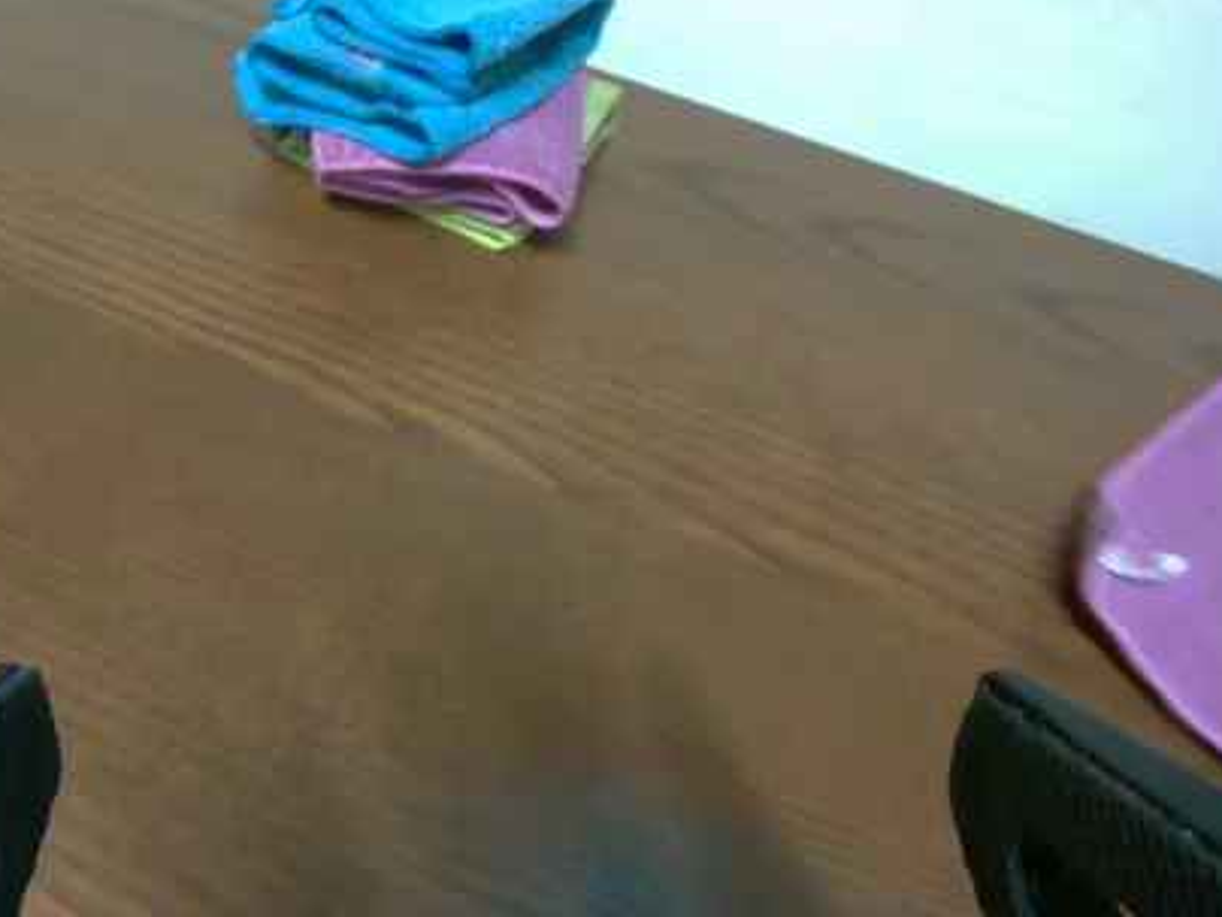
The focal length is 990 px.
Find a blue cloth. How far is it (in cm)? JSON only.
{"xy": [440, 25], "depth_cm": 38.3}
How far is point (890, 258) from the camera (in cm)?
49.9
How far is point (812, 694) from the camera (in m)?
0.29
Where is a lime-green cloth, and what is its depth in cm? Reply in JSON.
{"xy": [285, 140], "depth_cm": 43.0}
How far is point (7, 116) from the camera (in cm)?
42.4
